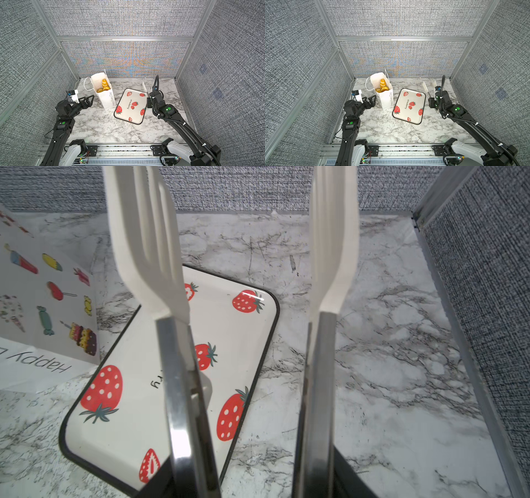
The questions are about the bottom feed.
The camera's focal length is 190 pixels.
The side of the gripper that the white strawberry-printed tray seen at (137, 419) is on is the left.
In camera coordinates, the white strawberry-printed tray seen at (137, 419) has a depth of 0.302 metres.
